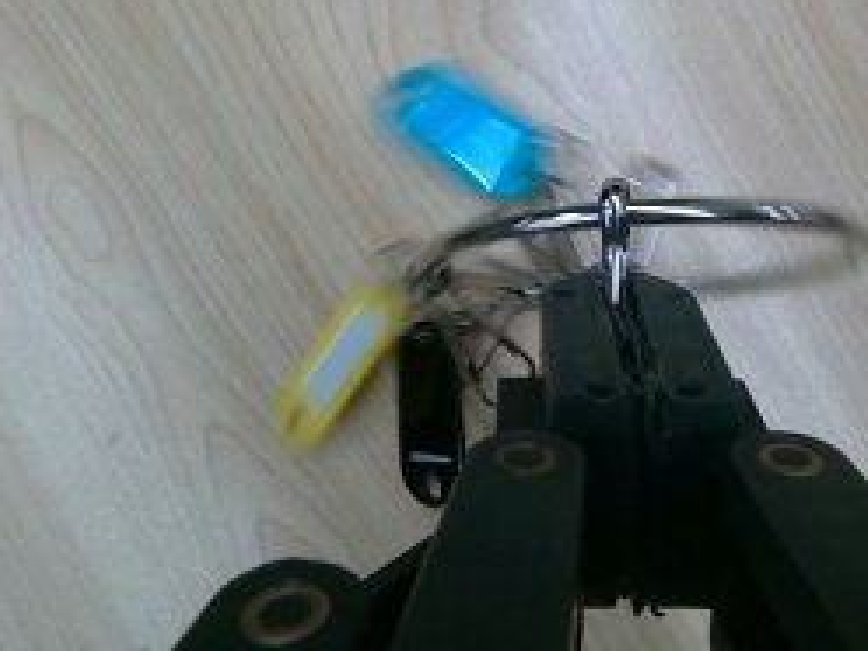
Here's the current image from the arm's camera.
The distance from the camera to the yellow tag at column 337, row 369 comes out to 7.8 inches.
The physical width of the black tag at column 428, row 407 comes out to 0.6 inches.
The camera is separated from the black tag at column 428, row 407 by 7.7 inches.
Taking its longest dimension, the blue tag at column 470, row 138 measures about 2.0 inches.
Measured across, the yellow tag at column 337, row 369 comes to 0.6 inches.
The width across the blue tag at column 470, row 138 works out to 0.9 inches.
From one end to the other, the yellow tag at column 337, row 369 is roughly 1.9 inches.
